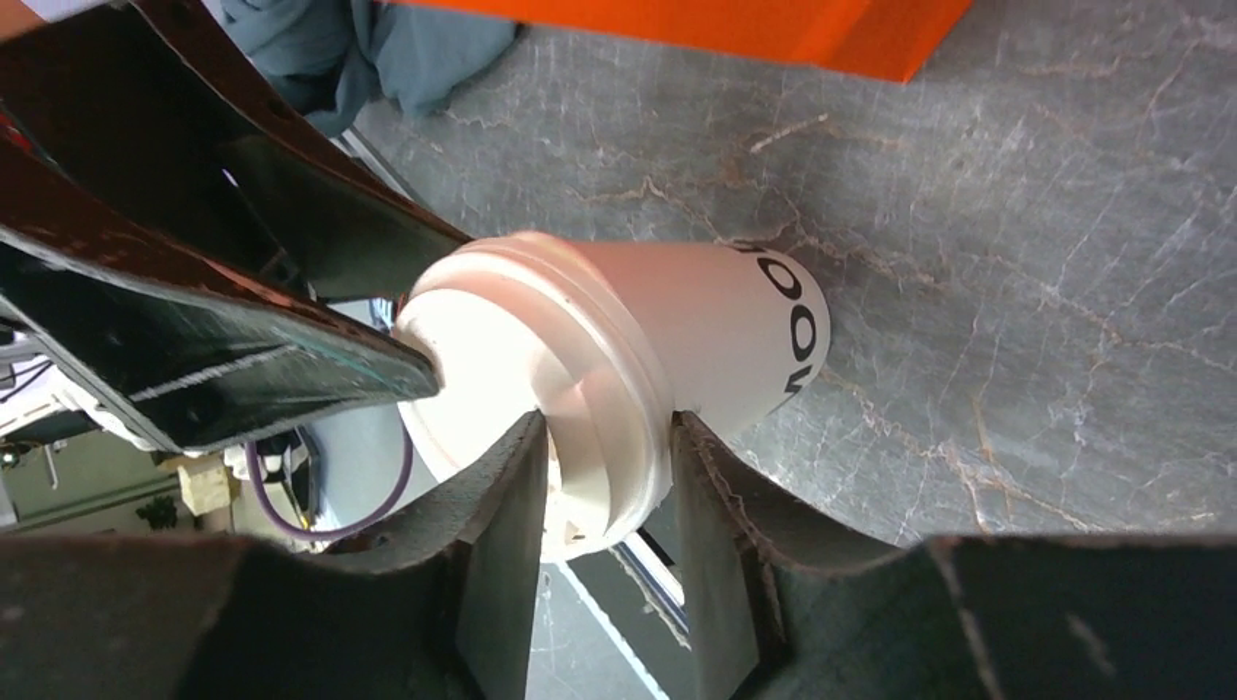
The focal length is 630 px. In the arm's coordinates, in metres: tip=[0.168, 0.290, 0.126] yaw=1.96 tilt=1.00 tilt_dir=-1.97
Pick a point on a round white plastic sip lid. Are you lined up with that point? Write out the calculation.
Round white plastic sip lid: at (521, 339)
Going straight down, the gripper lands at: (608, 423)
Offset right in the image ≈ -0.014 m
Offset up in the image ≈ 0.020 m
Image right, in the arm's axes = (cos(yaw), sin(yaw)) = (cos(1.96), sin(1.96)) = (-0.379, 0.925)
Image up, in the arm's axes = (-sin(yaw), cos(yaw)) = (-0.925, -0.379)
Move = offset right × image right + offset up × image up = -0.014 × (-0.379, 0.925) + 0.020 × (-0.925, -0.379) = (-0.013, -0.021) m
Target = tip + move = (0.168, 0.290) + (-0.013, -0.021) = (0.155, 0.269) m
Length of the move = √((-0.013)² + (-0.021)²) = 0.025 m
Lined up (within 0.02 m)? 0.025 ≥ 0.02, so no
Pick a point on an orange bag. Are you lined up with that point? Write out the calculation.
Orange bag: at (870, 37)
Going straight down, the gripper lands at: (608, 423)
Offset right in the image ≈ 0.020 m
Offset up in the image ≈ 0.092 m
Image right, in the arm's axes = (cos(yaw), sin(yaw)) = (cos(1.96), sin(1.96)) = (-0.379, 0.925)
Image up, in the arm's axes = (-sin(yaw), cos(yaw)) = (-0.925, -0.379)
Move = offset right × image right + offset up × image up = 0.020 × (-0.379, 0.925) + 0.092 × (-0.925, -0.379) = (-0.093, -0.016) m
Target = tip + move = (0.168, 0.290) + (-0.093, -0.016) = (0.075, 0.274) m
Length of the move = √((-0.093)² + (-0.016)²) = 0.094 m
Lined up (within 0.02 m)? 0.094 ≥ 0.02, so no
